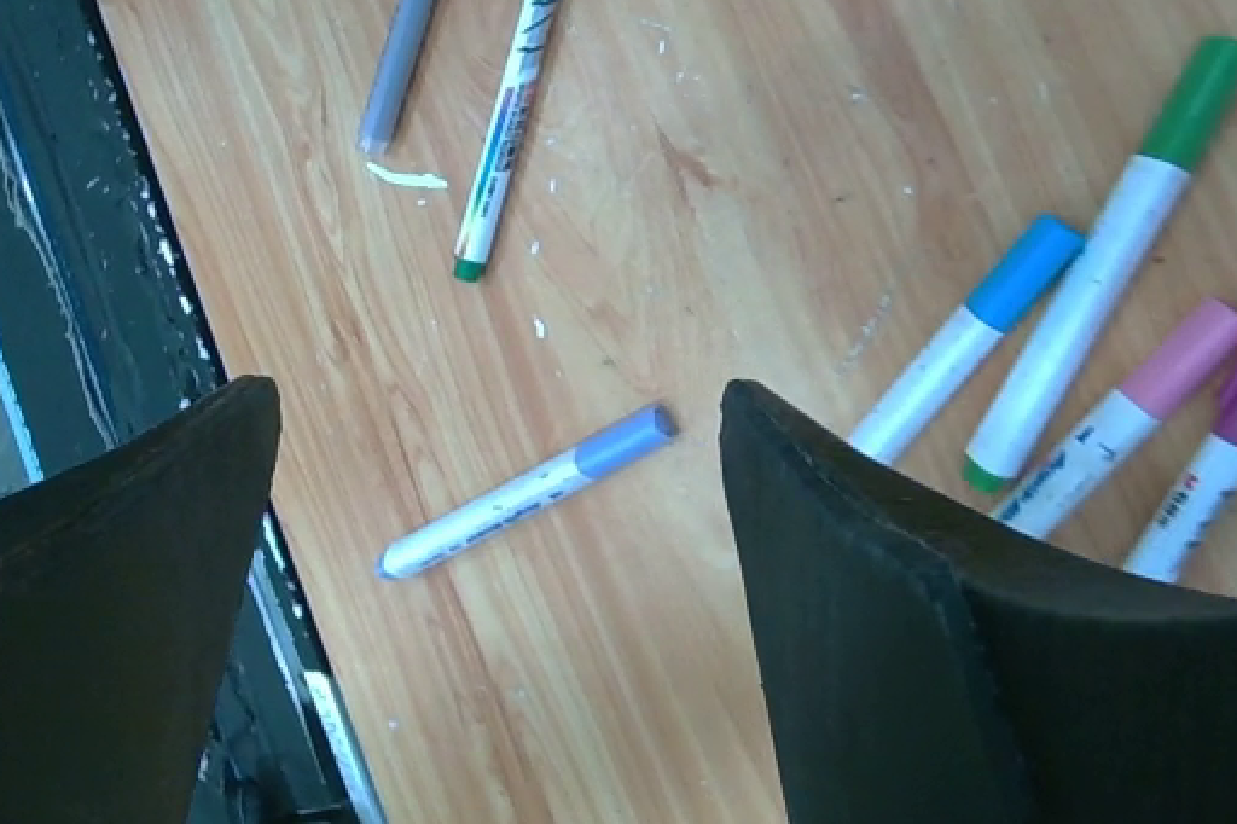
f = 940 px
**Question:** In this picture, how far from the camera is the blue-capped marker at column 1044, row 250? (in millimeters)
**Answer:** 233 mm

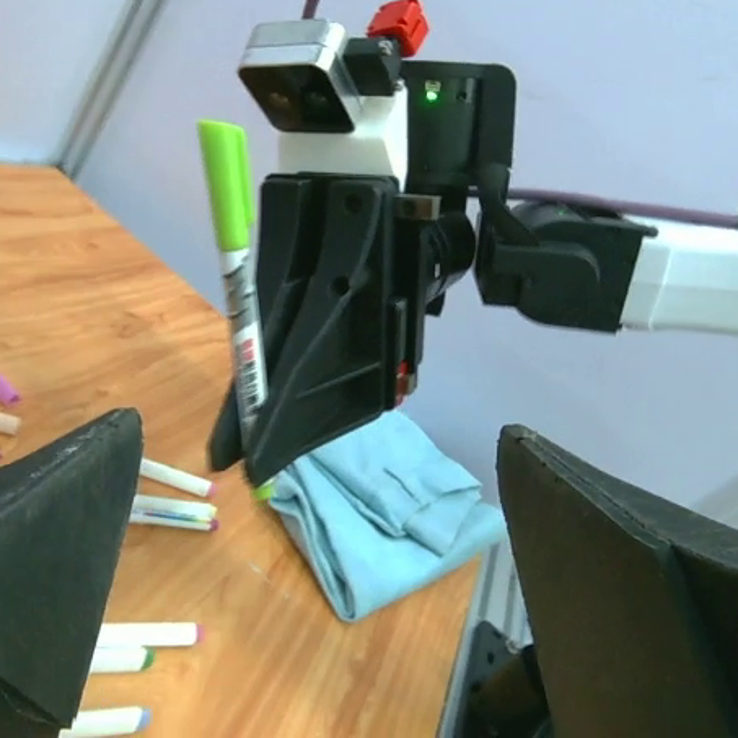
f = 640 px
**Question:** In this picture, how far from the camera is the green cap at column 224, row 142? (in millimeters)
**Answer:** 198 mm

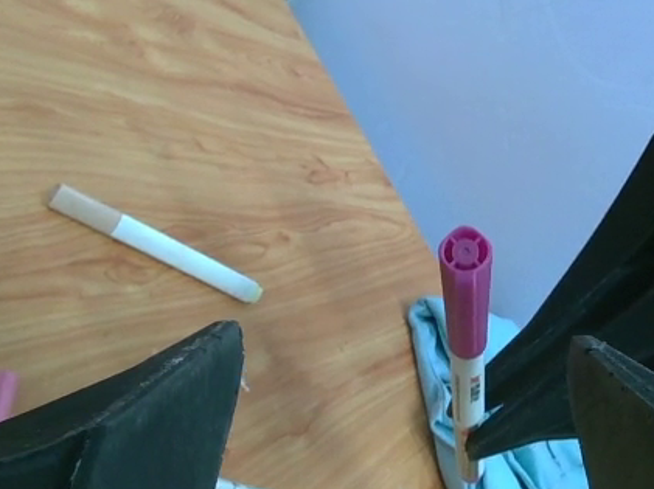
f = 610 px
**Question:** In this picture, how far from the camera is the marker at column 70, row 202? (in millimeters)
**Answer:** 276 mm

